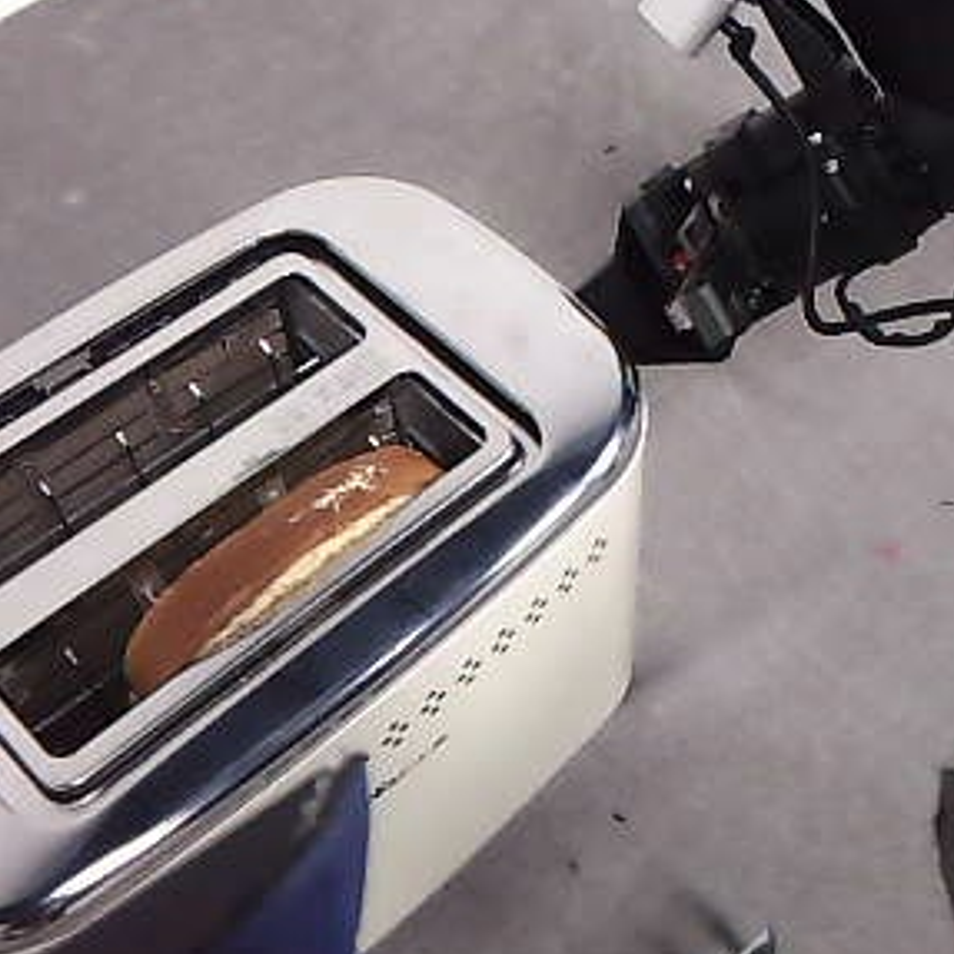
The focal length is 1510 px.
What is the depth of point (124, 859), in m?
0.357
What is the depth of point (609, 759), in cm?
56.6
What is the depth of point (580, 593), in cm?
45.4
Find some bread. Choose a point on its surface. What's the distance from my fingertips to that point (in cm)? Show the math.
Where the fingertips would meet: at (658, 801), depth ~ 13.3 cm
Bread: at (231, 593), depth ~ 39.5 cm
Forward = object depth - fingertip depth = 39.5 - 13.3 = 26.2 cm
Right of the fingertips ~ -11.2 cm
Down from the fingertips ~ -0.2 cm
Total distance = sqrt(forward**2 + right**2 + down**2) = sqrt(26.2**2 + (-11.2)**2 + (-0.2)**2) = 28.5 cm
